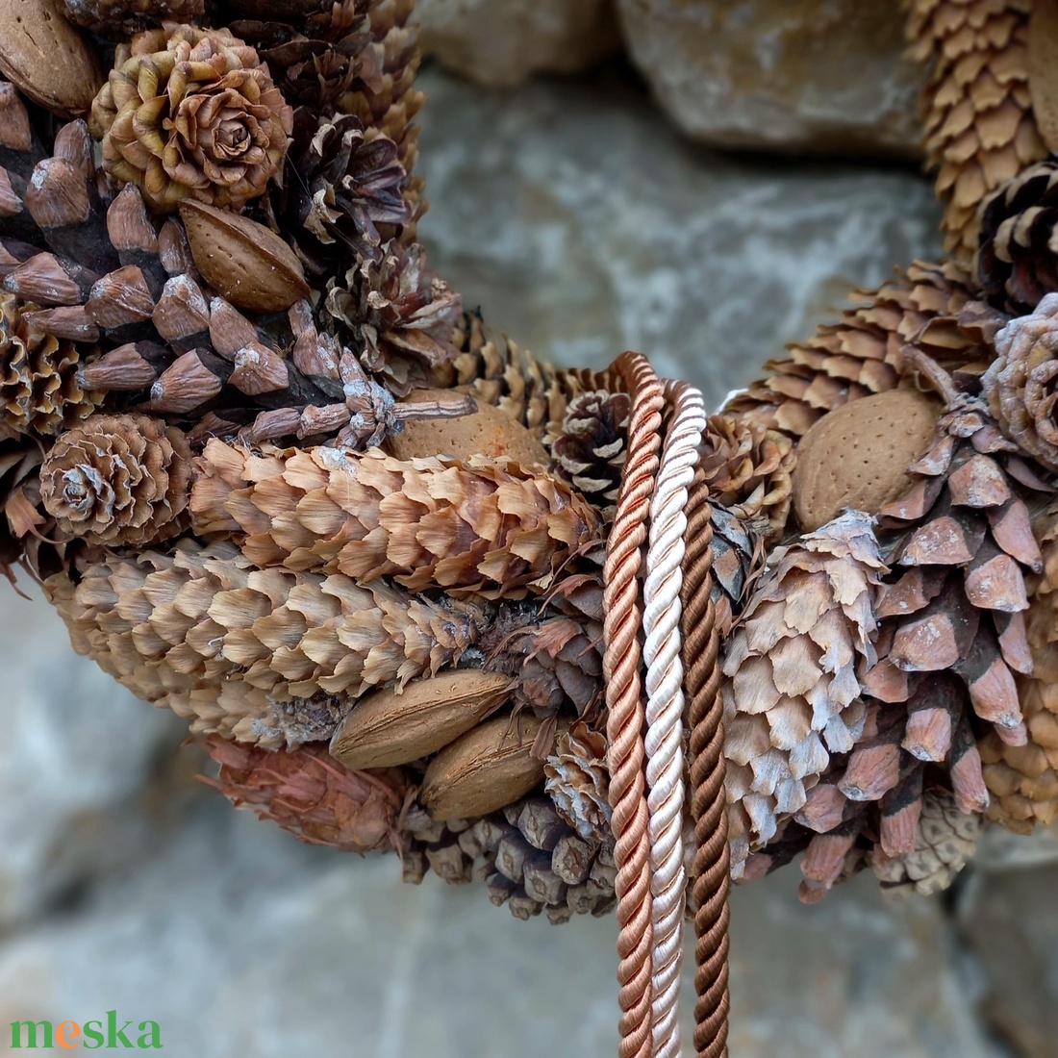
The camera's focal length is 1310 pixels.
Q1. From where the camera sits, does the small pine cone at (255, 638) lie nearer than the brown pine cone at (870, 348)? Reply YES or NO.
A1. YES.

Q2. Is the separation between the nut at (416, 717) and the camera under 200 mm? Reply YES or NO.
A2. NO.

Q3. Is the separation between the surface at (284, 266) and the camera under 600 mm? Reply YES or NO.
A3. YES.

